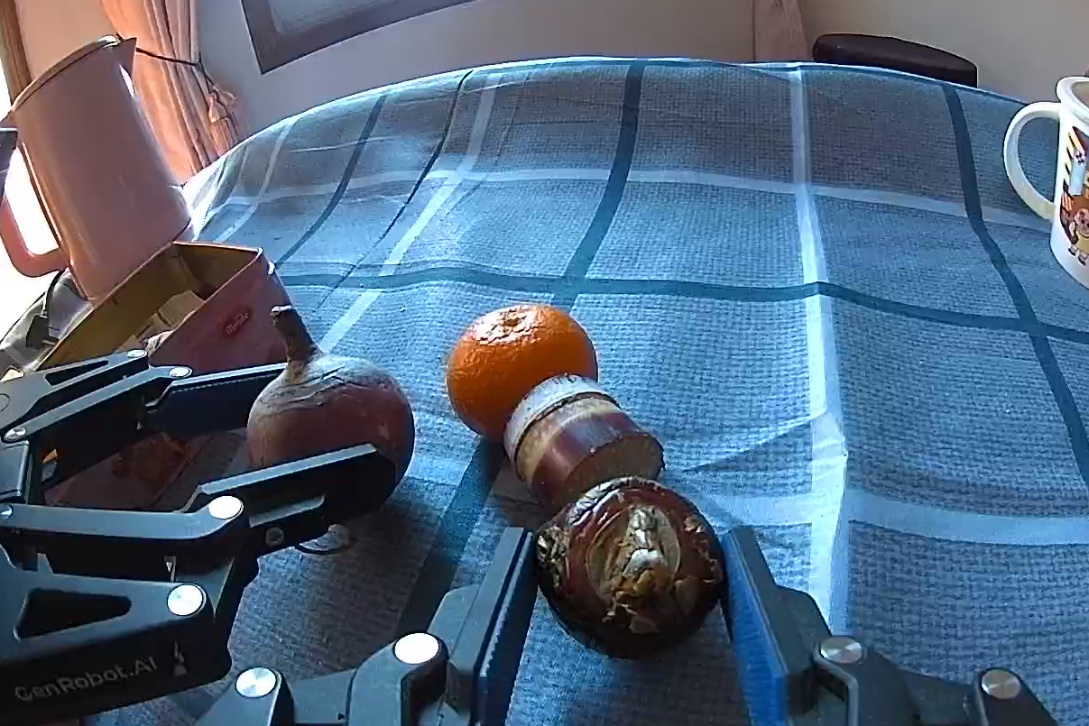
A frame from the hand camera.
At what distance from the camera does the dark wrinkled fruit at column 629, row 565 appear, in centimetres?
10.3 cm
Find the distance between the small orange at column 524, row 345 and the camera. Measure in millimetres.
157 mm
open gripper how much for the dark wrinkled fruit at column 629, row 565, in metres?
0.037 m
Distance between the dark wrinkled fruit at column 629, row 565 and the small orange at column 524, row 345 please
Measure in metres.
0.077 m
